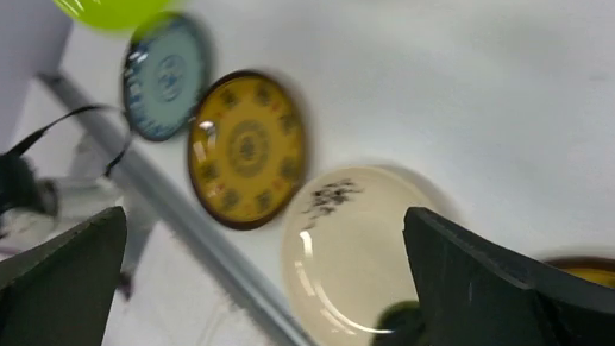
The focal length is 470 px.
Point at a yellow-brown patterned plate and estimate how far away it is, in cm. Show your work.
Location: (245, 133)
Opposite edges: (246, 70), (246, 228)
Size in the image = 228 - 70 = 158 px
Physical size ≈ 14.7 cm
Depth = focal length × physical size / size in the image = 470 × 14.7 / 158 = 43.7 cm
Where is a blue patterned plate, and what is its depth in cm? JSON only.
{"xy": [165, 68], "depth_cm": 53.4}
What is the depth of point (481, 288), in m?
0.097
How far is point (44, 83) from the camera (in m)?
0.723
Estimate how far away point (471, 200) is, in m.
0.318
